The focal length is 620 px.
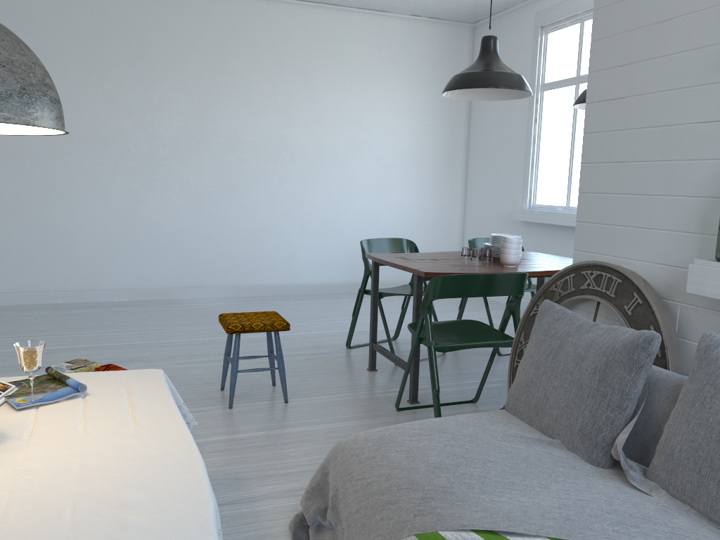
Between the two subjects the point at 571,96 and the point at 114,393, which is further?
the point at 571,96

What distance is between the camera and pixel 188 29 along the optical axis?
7285 mm

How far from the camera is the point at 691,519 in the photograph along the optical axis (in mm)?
1808

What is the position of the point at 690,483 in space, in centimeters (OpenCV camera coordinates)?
(99, 61, 187)

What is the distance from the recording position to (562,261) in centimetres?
483

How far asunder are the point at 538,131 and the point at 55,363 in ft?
18.6

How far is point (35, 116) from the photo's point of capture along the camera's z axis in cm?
154

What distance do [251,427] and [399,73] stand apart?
5.92 meters

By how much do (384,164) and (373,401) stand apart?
4.78m

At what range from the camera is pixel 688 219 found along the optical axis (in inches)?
102

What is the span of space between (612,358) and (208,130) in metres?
6.34

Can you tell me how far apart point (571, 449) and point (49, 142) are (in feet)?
22.0

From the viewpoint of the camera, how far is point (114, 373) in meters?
2.43

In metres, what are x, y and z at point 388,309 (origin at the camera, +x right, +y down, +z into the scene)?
(0.34, 0.34, 7.41)

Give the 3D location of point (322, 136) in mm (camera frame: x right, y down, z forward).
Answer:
(-485, -1864, 8038)

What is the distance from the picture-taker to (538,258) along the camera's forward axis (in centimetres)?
498

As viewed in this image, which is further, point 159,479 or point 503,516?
point 503,516

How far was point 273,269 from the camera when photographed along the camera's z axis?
809 cm

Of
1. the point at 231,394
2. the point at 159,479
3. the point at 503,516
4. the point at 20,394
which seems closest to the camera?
the point at 159,479

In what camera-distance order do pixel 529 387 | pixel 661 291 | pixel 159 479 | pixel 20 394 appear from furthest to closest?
pixel 661 291 → pixel 529 387 → pixel 20 394 → pixel 159 479

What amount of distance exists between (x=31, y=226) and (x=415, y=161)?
482cm

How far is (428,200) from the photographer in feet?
28.6

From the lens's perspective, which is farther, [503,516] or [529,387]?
[529,387]
